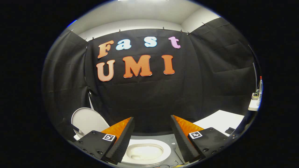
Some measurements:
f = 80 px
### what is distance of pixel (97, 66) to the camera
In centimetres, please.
100.6

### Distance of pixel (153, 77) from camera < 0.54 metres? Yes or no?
No.

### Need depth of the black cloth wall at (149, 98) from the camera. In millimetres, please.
1081

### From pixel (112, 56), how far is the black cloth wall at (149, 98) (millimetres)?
943

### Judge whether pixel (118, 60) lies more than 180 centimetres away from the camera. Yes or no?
No.

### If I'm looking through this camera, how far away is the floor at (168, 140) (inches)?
41.6

